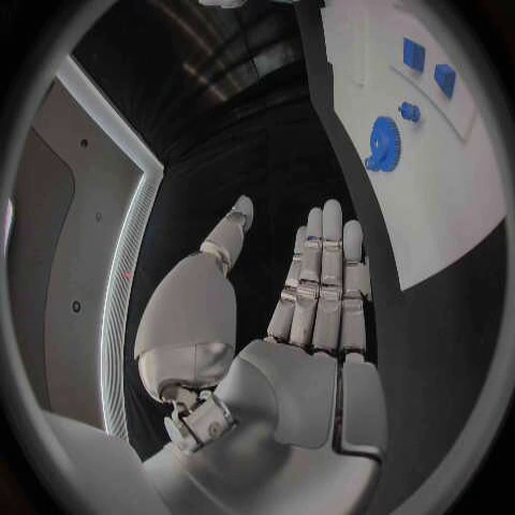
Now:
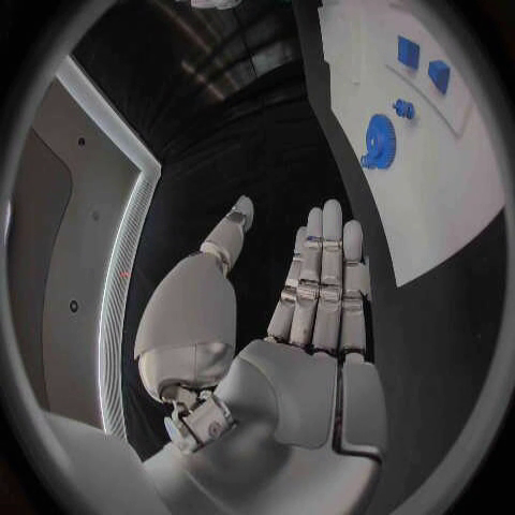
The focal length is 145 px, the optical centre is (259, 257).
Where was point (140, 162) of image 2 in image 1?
[141, 163]
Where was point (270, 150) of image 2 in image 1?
[273, 151]
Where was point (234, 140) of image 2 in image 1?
[236, 141]
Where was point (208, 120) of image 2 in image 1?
[210, 121]
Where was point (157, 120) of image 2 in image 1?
[159, 122]
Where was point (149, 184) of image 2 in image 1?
[151, 185]
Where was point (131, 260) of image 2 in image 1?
[133, 261]
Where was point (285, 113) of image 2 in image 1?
[287, 114]
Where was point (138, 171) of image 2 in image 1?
[141, 172]
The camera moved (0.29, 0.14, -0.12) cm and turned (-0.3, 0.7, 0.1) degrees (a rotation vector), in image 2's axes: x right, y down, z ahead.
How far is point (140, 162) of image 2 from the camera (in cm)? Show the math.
In image 1: (141, 163)
Lens distortion: too large to triangulate
Estimated depth ≈ 120.0 cm
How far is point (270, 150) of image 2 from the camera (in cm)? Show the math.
In image 1: (273, 151)
Lens distortion: too large to triangulate
Estimated depth ≈ 90.5 cm
